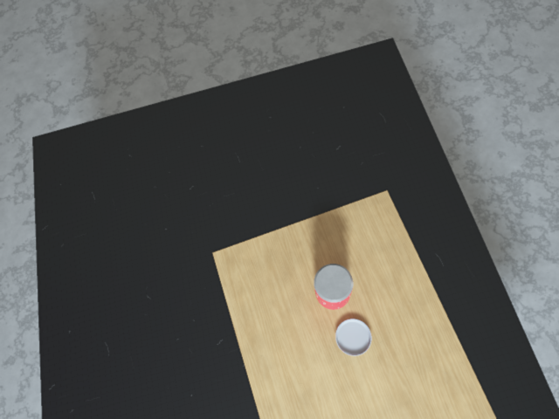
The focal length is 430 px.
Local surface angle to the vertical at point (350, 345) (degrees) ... 90
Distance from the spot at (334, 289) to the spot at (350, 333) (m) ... 0.133
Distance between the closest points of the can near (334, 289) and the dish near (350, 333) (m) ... 0.027
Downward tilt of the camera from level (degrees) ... 68
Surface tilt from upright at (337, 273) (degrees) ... 90
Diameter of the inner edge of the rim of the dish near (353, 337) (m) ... 0.069
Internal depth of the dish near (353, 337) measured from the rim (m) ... 0.010
